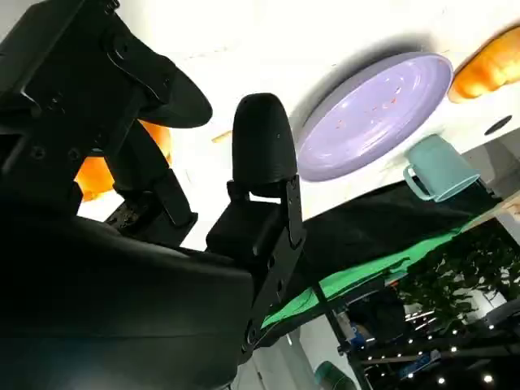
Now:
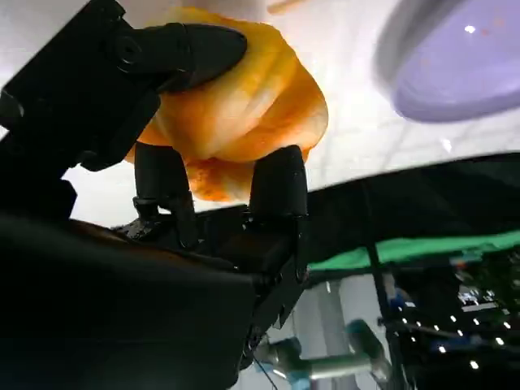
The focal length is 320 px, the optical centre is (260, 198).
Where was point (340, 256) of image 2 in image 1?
[291, 302]
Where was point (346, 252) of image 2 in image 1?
[296, 297]
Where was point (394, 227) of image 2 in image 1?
[329, 263]
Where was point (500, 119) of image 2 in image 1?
[371, 166]
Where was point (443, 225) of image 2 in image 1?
[366, 251]
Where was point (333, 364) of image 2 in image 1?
out of view
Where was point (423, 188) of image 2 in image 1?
[342, 224]
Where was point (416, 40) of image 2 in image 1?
[301, 137]
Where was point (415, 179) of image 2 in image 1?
[334, 219]
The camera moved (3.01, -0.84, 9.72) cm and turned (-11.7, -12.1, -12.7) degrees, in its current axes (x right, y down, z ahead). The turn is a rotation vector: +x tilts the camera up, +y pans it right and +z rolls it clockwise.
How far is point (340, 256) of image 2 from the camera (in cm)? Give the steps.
Same point in image 1: (291, 302)
Lens distortion: small
Corrected for the turn = (291, 302) rotated by (11.7, 12.1, 12.7) degrees = (341, 248)
Shift in y = 248 - 256 = -8 px, too small to triangulate
Estimated depth ≈ 84.3 cm
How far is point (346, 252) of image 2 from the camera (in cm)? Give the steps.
Same point in image 1: (296, 297)
Lens distortion: small
Corrected for the turn = (296, 297) rotated by (11.7, 12.1, 12.7) degrees = (348, 244)
Shift in y = 244 - 252 = -8 px, too small to triangulate
Estimated depth ≈ 83.6 cm
